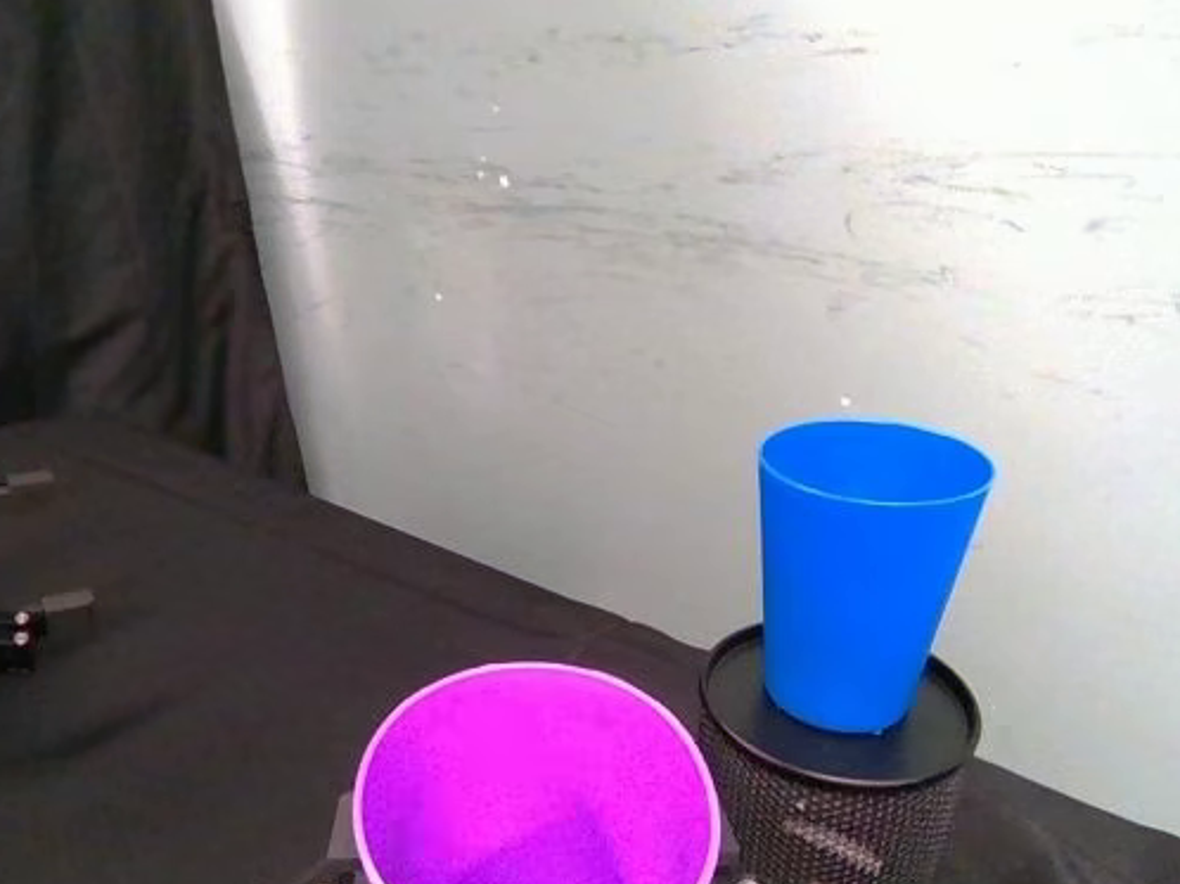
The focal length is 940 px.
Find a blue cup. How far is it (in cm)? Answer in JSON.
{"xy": [828, 503], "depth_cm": 24.8}
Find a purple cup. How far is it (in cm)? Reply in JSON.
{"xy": [539, 811], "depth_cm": 16.9}
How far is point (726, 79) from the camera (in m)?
0.664
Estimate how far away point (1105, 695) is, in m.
0.649
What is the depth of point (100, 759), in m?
0.430
